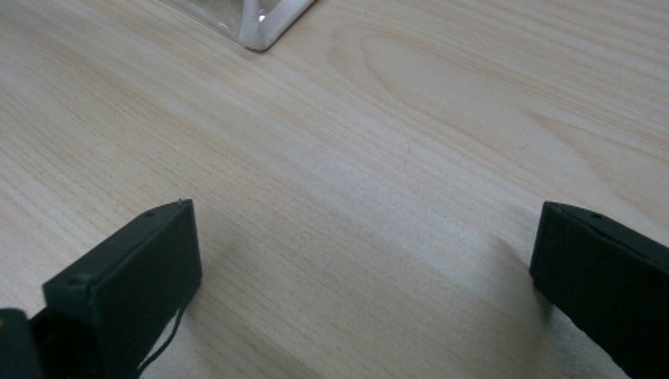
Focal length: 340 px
Looking at the point at [85, 71] and the point at [488, 245], what sits nearer the lens is the point at [488, 245].
The camera is separated from the point at [60, 84] by 5.1 inches.
In camera coordinates, the point at [354, 333] has a depth of 3.6 inches.
Straight-line distance, the point at [609, 198] to the point at [85, 71]: 7.6 inches.
By my estimate, the point at [609, 198] is 4.2 inches from the camera.
The distance from the camera to the point at [283, 346] is 3.5 inches.
From where the picture was taken, the point at [240, 116] is about 4.8 inches away.
